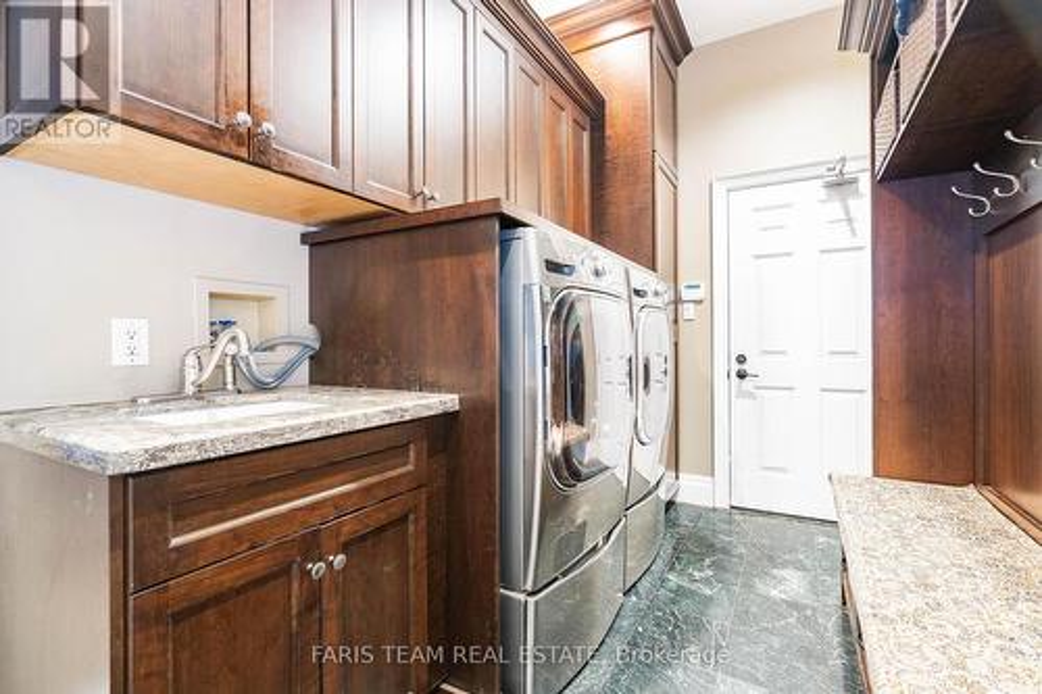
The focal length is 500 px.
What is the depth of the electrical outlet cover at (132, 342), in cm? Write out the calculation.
Endpoints: (130, 318), (130, 366)
Actual size ≈ 13.2 cm
Size in the image = 366 - 318 = 48 px
Depth = focal length · actual size / size in the image = 500 · 13.2 / 48 = 137.5 cm
